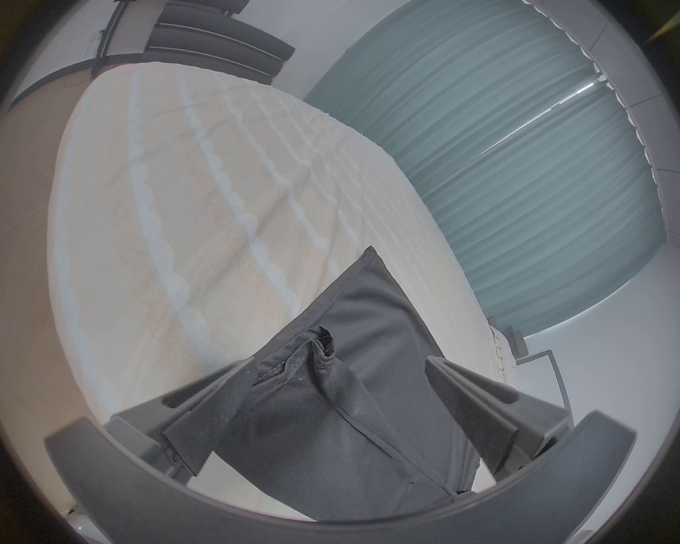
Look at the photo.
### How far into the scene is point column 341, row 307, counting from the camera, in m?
From where the picture was taken, point column 341, row 307 is about 0.192 meters away.

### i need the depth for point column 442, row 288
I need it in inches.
The camera is separated from point column 442, row 288 by 20.2 inches.

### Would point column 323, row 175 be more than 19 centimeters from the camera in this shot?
Yes.

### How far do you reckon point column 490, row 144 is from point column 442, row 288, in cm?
The distance separating point column 490, row 144 and point column 442, row 288 is roughly 138.2 centimeters.

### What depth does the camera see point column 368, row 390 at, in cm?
Point column 368, row 390 lies at roughly 16.3 centimeters from the camera.

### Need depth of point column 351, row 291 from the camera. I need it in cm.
Seen from the camera, point column 351, row 291 lies at a depth of 21.2 centimeters.

